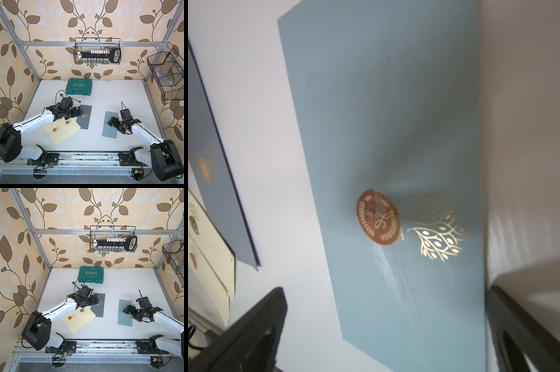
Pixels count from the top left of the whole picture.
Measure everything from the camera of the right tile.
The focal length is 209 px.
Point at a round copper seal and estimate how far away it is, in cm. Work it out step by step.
Pixel: (377, 218)
Endpoints: (361, 195), (395, 239)
Span in the image = sqrt((395 - 361)^2 + (239 - 195)^2) = 56 px
Real span: about 3.1 cm
Depth = focal length * real span / span in the image = 209 * 3.1 / 56 = 11.6 cm
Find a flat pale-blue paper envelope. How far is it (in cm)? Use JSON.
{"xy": [386, 113], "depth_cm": 10.0}
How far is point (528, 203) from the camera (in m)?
0.081
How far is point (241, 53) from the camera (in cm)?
14.6
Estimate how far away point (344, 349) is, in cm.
17.6
